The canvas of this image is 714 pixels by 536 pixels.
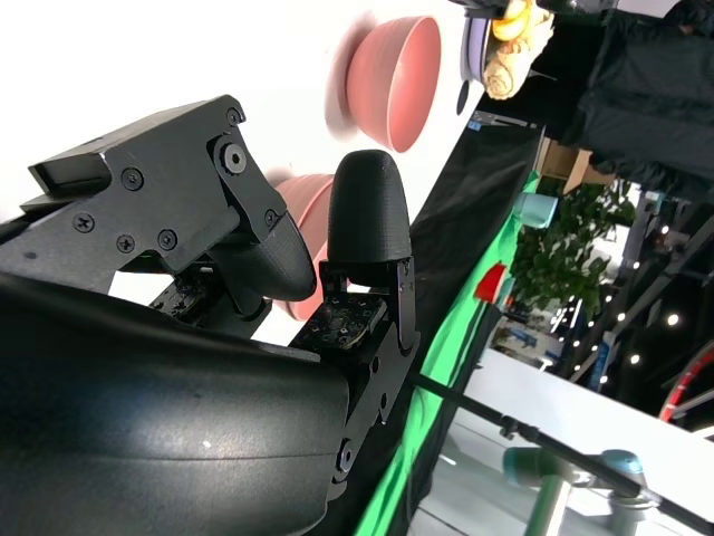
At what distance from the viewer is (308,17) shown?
0.321m

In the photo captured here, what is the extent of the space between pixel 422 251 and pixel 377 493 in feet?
1.658

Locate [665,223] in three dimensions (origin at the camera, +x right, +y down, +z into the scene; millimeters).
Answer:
(2553, -392, 3638)

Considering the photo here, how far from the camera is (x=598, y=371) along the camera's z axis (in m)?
4.211

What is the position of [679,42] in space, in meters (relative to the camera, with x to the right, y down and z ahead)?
(0.702, -0.500, 0.954)

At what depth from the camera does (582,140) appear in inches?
45.17

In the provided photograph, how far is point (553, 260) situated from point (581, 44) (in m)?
2.175

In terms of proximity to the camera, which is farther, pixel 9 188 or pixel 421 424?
pixel 421 424

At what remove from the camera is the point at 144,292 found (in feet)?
0.852

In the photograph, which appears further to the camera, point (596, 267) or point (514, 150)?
point (596, 267)

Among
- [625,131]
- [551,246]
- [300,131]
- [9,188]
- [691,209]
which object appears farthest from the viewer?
[691,209]

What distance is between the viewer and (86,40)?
0.623 ft

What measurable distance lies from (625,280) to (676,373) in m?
0.926

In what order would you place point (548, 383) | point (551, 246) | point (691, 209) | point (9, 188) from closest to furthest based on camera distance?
point (9, 188), point (548, 383), point (551, 246), point (691, 209)

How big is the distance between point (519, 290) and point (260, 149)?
3099 millimetres

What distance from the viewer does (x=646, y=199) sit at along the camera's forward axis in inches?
137.54

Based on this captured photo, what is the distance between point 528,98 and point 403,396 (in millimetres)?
829

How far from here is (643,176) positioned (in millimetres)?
1175

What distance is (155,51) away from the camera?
0.221 meters

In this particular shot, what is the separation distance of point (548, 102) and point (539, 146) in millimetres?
196

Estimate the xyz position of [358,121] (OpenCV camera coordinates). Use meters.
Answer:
(-0.001, -0.133, 0.392)

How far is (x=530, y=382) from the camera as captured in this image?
177.2 cm
